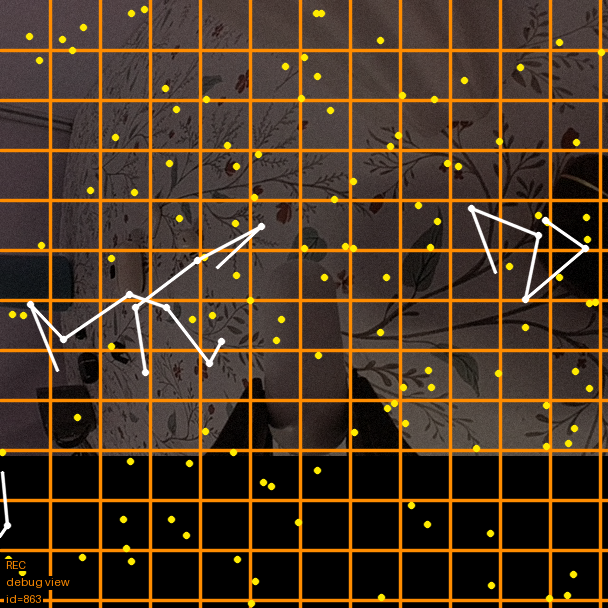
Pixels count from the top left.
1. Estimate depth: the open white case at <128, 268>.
Approx. 24.9 cm.
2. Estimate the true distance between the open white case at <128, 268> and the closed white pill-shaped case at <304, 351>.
Approx. 22.5 cm.
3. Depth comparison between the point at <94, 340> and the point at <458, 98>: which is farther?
The point at <94, 340>.
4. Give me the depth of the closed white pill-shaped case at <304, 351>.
Approx. 8.2 cm.
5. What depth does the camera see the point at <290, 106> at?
Approx. 17.1 cm.
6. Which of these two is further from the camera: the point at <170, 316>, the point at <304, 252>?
The point at <170, 316>.
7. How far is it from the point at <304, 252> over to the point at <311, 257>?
Approx. 0.5 cm.
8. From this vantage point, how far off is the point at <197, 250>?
Approx. 21.0 cm.
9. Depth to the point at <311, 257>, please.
Approx. 15.4 cm.
